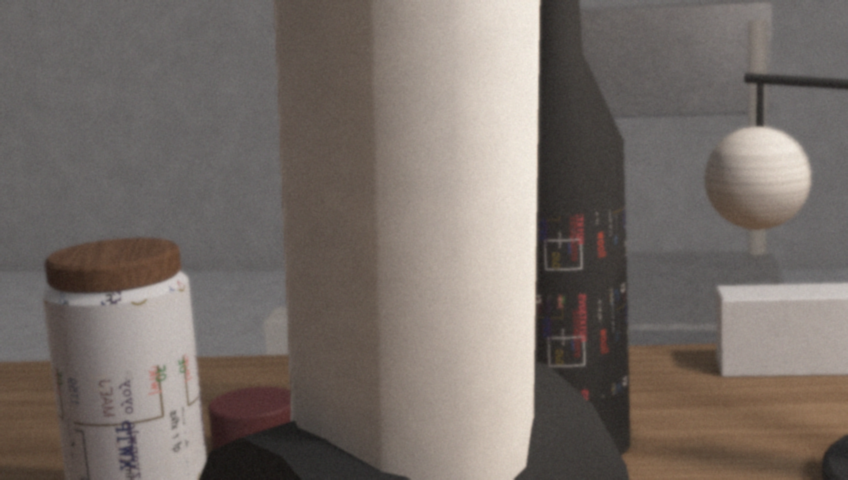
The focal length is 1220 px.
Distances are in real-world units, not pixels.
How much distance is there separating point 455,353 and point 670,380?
1.729ft

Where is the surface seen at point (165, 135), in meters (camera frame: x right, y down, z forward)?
(-0.838, -0.339, 3.970)

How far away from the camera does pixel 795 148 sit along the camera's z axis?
2.148 ft

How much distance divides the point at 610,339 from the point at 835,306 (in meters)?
0.213

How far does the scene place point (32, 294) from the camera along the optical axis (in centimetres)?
386.6

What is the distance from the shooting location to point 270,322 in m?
2.247

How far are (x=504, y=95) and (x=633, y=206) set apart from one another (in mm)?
3402

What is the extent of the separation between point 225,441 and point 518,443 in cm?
38.3

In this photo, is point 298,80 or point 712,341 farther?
point 712,341

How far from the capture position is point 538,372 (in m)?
0.425

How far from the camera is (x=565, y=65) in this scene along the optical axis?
2.255 feet

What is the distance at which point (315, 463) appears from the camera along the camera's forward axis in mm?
362

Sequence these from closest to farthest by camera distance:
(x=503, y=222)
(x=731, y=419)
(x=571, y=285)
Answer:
1. (x=503, y=222)
2. (x=571, y=285)
3. (x=731, y=419)

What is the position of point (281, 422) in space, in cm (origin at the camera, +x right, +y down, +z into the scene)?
(-8.5, 10.9, 73.3)

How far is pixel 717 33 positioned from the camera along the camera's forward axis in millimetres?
1856

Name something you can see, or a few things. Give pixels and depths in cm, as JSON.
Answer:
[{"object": "jar", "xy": [124, 361], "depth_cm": 64.2}]

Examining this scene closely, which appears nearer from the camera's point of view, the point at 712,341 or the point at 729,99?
the point at 712,341

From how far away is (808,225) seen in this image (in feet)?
11.796
